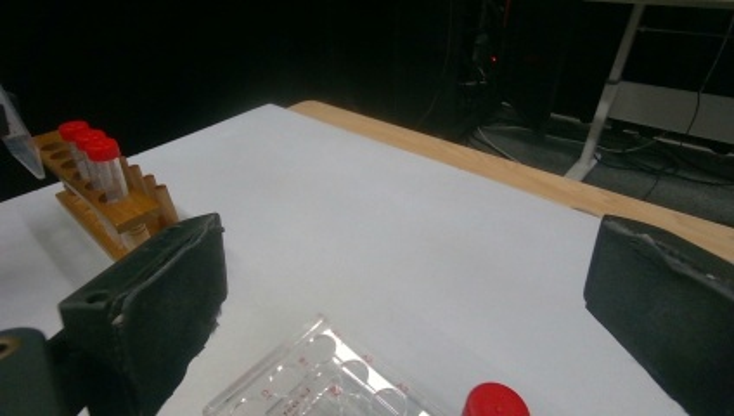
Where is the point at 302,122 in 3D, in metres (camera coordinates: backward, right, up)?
(-0.632, -0.108, 0.143)

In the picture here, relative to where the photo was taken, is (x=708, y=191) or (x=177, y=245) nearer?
(x=177, y=245)

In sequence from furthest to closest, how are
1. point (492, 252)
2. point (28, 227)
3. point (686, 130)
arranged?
point (686, 130) > point (28, 227) > point (492, 252)

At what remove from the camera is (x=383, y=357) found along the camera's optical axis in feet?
0.91

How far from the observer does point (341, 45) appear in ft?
5.45

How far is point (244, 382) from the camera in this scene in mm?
191

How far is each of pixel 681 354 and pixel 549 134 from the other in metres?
2.12

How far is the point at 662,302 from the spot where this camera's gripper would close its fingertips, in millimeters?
64

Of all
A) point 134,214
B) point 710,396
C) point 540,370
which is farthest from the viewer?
point 134,214

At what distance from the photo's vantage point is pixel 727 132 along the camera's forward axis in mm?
1321

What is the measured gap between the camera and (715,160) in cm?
166.4

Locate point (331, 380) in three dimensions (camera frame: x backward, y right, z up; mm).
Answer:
(-194, -18, -89)

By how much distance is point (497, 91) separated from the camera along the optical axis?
80.56 inches

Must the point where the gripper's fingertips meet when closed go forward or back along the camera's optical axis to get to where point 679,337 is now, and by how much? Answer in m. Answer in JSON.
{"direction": "back", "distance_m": 0.047}

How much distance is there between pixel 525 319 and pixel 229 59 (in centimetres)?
129.8

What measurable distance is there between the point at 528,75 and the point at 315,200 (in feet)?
5.50

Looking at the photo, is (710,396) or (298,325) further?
(298,325)

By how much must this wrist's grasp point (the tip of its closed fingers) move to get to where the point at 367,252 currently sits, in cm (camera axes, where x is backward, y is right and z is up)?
(-26.0, -0.7, -3.8)

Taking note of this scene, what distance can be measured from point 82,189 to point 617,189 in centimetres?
173.3

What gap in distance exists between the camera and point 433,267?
35.2cm

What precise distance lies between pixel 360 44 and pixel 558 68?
0.81m

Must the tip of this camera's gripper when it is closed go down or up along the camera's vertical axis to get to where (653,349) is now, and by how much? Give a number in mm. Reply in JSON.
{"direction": "down", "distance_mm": 20}

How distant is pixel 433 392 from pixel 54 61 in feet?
3.73

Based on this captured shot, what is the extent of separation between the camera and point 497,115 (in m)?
2.15

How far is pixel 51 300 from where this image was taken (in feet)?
1.09

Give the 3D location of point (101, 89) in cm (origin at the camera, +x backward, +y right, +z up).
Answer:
(-100.3, -71.2, 31.7)
